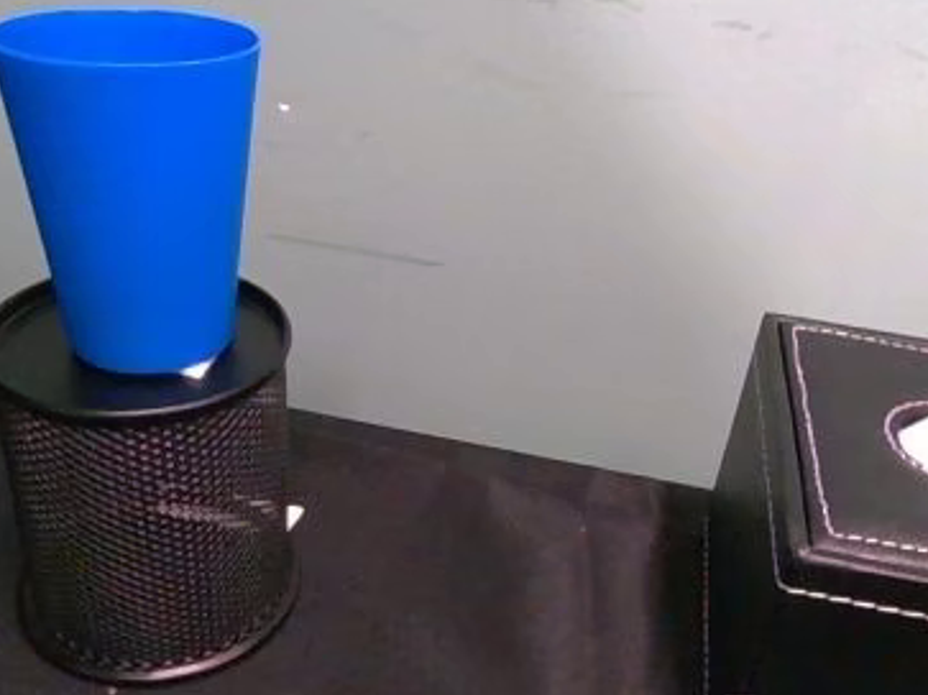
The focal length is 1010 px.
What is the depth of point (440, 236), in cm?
66.2
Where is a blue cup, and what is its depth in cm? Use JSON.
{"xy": [129, 100], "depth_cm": 21.6}
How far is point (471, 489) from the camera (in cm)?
38.7
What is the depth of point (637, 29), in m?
0.565
